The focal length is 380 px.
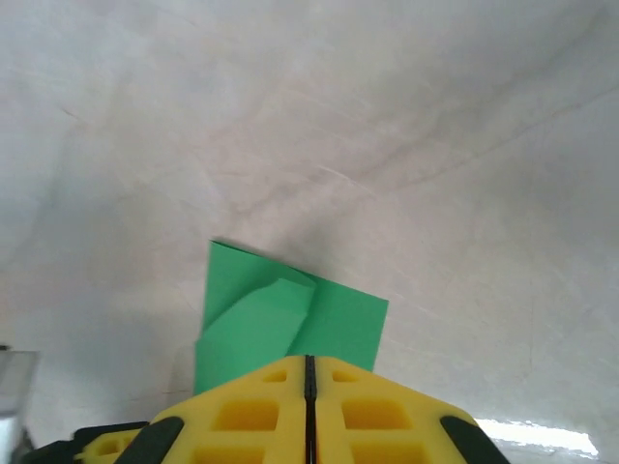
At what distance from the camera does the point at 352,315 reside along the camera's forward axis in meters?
0.159

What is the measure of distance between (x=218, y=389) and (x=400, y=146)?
107mm

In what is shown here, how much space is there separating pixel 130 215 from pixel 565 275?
217 mm

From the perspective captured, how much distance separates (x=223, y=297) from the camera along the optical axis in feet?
0.641

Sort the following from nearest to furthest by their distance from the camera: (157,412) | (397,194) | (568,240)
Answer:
(568,240) < (397,194) < (157,412)

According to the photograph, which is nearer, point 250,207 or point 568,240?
point 568,240

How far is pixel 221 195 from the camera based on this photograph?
189mm

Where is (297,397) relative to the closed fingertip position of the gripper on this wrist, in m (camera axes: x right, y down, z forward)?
(-0.003, -0.005, -0.024)

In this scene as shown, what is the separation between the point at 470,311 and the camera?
0.446 ft

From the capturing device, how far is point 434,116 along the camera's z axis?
13.5 cm

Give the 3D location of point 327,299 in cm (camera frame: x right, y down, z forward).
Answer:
(1.0, 2.9, 16.5)

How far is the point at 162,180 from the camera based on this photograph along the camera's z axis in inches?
8.21

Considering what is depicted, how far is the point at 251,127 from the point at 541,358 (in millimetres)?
146

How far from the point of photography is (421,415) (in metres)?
0.063

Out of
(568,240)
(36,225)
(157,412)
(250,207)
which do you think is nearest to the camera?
(568,240)

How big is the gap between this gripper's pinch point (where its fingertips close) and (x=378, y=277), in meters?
0.068

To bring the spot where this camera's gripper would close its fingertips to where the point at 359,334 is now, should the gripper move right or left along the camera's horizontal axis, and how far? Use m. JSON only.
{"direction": "right", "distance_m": 0.021}

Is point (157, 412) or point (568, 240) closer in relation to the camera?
point (568, 240)

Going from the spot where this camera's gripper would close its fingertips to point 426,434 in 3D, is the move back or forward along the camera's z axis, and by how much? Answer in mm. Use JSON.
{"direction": "back", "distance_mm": 35}

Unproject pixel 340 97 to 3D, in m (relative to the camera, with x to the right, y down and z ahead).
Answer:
(0.014, -0.055, 0.152)

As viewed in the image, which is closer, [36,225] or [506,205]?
[506,205]

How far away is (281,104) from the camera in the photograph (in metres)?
0.166

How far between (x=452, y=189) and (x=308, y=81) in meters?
0.074

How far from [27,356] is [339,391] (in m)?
0.161

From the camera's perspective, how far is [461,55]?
5.05 inches

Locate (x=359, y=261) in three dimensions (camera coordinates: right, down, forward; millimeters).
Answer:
(22, 12, 156)

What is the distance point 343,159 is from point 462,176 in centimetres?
4.6
